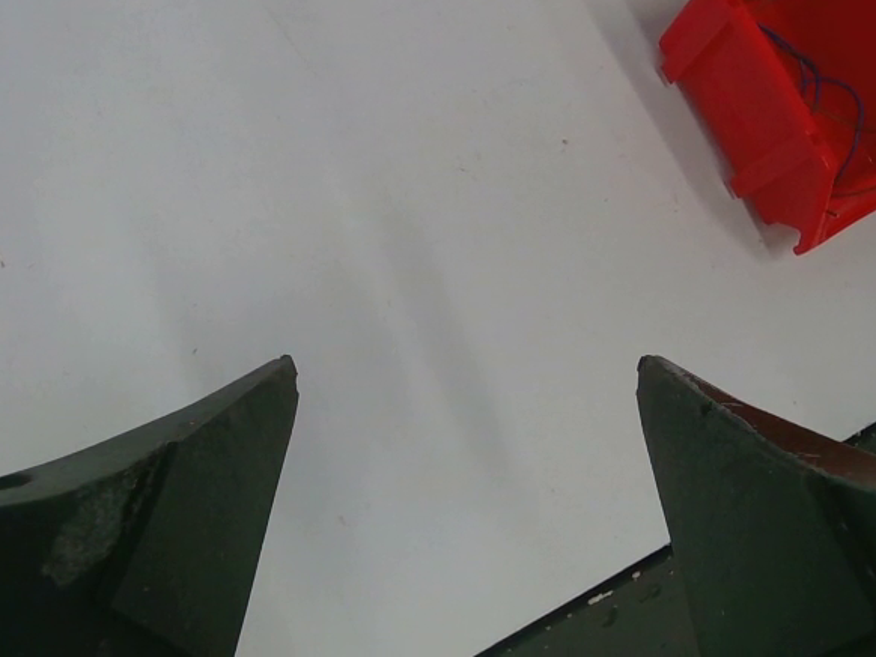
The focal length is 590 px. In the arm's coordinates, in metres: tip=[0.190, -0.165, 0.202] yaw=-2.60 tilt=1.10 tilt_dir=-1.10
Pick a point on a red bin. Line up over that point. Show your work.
Red bin: at (806, 48)
Where the gripper would land: (423, 404)
Offset right in the image: about 0.263 m
Offset up in the image: about 0.245 m
Image right, in the arm's axes = (cos(yaw), sin(yaw)) = (cos(-2.60), sin(-2.60)) = (-0.857, -0.516)
Image up, in the arm's axes = (-sin(yaw), cos(yaw)) = (0.516, -0.857)
Move = offset right * image right + offset up * image up = 0.263 * (-0.857, -0.516) + 0.245 * (0.516, -0.857) = (-0.099, -0.346) m
Target = tip + move = (0.190, -0.165) + (-0.099, -0.346) = (0.091, -0.511) m
Length of the move = sqrt((-0.099)^2 + (-0.346)^2) = 0.360 m
Lined up before moving (within 0.02 m)? 0.360 >= 0.02, so no
